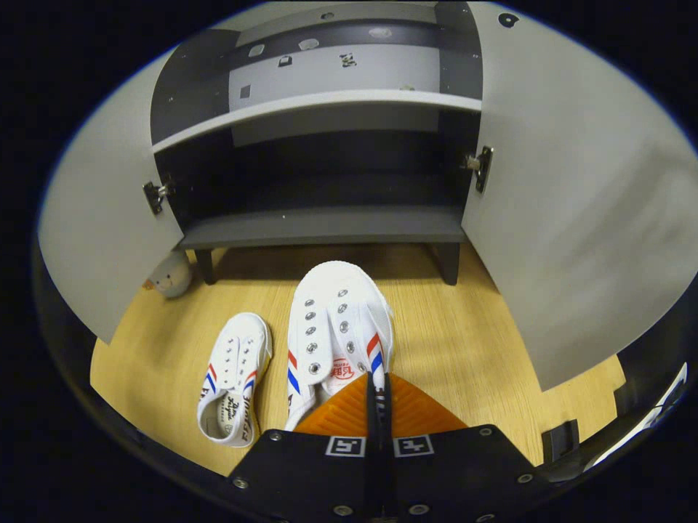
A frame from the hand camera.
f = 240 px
the shoe cabinet at x=323, y=225 depth from viewpoint = 30.9 centimeters
the point at x=440, y=130 observed depth = 40.0 centimeters
lens-to-wooden floor at x=462, y=341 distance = 27.3 centimeters
